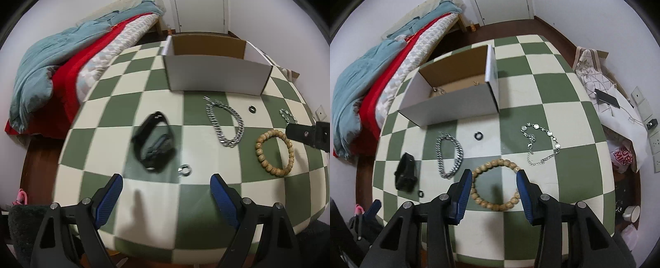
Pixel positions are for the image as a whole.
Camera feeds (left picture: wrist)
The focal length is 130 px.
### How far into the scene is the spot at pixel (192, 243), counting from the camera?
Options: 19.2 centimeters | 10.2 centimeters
10.2 centimeters

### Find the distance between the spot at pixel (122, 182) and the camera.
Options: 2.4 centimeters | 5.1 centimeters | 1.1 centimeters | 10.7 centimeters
10.7 centimeters

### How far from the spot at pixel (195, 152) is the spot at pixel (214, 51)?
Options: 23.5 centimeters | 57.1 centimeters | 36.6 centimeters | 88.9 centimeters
23.5 centimeters

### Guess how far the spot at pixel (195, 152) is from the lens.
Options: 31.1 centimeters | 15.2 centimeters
15.2 centimeters

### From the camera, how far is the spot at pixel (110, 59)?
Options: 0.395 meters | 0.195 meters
0.395 meters

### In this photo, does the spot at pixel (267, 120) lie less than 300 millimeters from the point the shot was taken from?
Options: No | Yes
Yes

